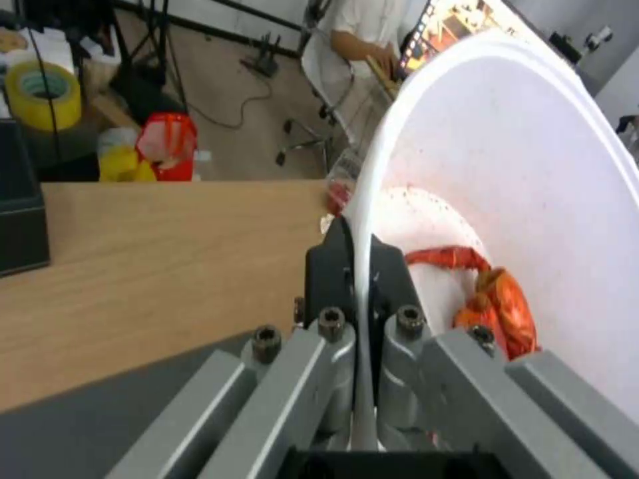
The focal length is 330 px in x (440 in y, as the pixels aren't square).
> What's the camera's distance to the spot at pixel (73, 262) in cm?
Around 44.8 centimetres.
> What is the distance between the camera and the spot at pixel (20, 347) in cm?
Around 37.1 centimetres.
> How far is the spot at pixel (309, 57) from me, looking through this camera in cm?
Roughly 203.5 centimetres.
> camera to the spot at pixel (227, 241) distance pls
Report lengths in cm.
Close to 60.1 centimetres.
